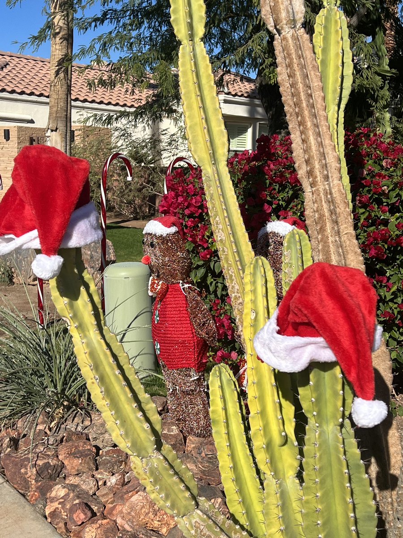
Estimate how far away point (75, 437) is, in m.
3.631
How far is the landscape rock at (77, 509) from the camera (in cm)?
289.6
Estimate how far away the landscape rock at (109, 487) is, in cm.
310.2
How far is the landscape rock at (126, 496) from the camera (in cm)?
292.2
